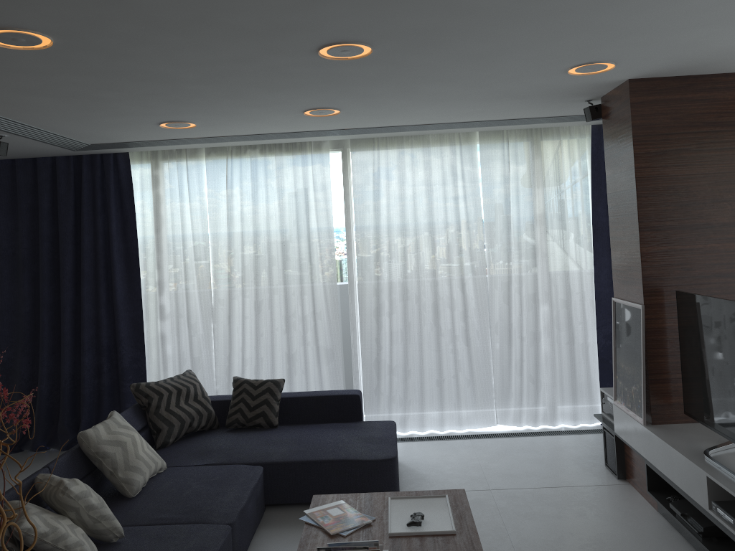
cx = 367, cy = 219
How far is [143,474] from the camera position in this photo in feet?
11.9

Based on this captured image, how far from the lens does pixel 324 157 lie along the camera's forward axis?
5.57 metres

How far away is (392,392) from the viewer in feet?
17.8

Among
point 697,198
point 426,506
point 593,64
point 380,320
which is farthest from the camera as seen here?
point 380,320

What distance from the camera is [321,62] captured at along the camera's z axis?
10.2 ft

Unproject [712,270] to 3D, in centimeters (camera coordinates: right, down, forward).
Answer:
(203, 30, 373)

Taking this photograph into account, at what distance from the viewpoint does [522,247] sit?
17.9 ft

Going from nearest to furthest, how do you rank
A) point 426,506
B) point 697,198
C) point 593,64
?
point 426,506 < point 593,64 < point 697,198

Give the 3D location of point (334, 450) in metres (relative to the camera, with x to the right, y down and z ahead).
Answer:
(-0.22, 1.51, 4.14)

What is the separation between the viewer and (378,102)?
4056mm

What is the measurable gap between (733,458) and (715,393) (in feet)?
1.03

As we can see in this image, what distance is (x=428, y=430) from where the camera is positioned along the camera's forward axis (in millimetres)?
5433

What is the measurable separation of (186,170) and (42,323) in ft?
5.94

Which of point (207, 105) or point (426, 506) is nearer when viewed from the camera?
point (426, 506)

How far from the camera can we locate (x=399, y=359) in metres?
5.48

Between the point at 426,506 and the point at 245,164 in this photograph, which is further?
the point at 245,164

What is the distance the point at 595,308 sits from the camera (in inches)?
212

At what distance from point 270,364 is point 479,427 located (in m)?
1.88

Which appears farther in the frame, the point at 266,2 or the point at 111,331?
the point at 111,331

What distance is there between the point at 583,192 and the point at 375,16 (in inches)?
138

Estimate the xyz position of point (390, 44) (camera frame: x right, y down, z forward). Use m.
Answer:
(0.11, -0.79, 2.86)

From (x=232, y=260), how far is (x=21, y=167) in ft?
6.68

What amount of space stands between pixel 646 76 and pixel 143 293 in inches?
171
